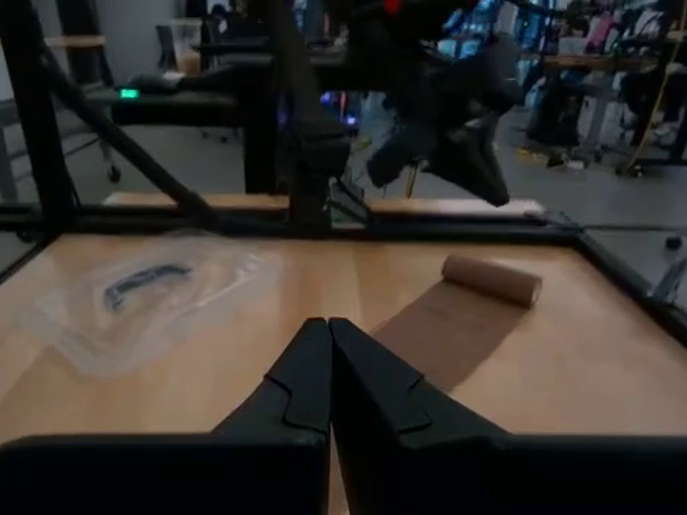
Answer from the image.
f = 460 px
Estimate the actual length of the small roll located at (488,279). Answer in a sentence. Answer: At full length, the small roll located at (488,279) measures close to 10.4 centimetres.
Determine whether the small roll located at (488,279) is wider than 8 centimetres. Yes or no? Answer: no
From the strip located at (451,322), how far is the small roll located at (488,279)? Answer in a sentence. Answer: As the crow flies, the strip located at (451,322) to the small roll located at (488,279) is 8.3 centimetres.
